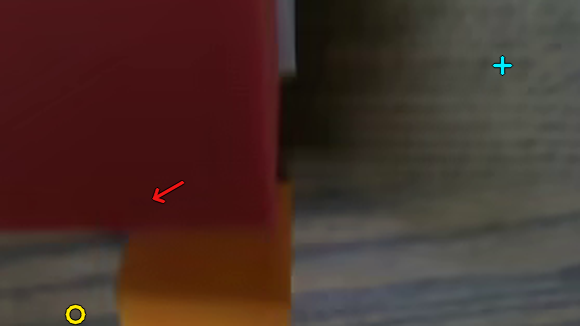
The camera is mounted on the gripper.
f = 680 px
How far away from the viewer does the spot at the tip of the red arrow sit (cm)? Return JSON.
{"value_cm": 5.5}
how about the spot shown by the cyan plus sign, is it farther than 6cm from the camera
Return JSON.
{"value": true}
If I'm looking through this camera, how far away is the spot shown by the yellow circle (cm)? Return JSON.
{"value_cm": 13.7}
